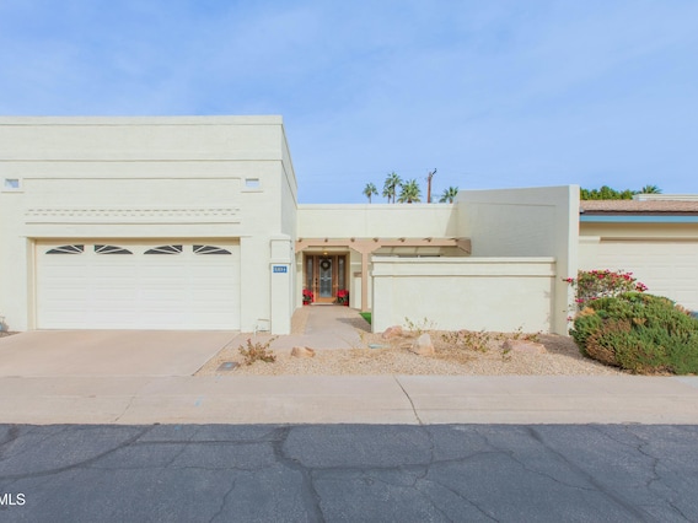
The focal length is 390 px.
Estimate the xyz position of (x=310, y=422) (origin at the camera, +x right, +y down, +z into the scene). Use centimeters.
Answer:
(-48, 197, 479)

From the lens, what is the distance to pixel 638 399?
224 inches

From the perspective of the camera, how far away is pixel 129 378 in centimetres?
624

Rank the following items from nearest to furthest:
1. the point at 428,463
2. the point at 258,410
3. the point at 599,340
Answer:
the point at 428,463 < the point at 258,410 < the point at 599,340

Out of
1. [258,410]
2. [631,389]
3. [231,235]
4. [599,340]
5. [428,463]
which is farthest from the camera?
[231,235]

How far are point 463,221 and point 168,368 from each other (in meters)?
14.8

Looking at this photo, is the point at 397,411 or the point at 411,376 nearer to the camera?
the point at 397,411

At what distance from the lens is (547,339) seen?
32.7 feet

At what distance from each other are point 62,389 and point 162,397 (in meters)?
1.65

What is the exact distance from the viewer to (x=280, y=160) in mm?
10576

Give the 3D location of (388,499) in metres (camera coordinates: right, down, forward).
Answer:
(0.33, 1.97, 3.28)

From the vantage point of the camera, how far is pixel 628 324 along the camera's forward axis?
7.40 m

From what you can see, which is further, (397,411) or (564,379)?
(564,379)

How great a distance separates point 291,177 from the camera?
1527 centimetres

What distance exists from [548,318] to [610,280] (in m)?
1.73

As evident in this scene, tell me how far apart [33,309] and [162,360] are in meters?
5.83

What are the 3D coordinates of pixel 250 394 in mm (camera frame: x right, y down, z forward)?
(-1413, 1897, 5540)

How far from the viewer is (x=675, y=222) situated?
35.6 ft

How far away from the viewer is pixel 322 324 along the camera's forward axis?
12.4 metres

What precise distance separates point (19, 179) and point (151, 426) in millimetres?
9515

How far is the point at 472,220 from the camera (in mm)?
17193

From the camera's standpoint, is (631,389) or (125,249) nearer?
(631,389)

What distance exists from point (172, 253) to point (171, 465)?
7932 mm
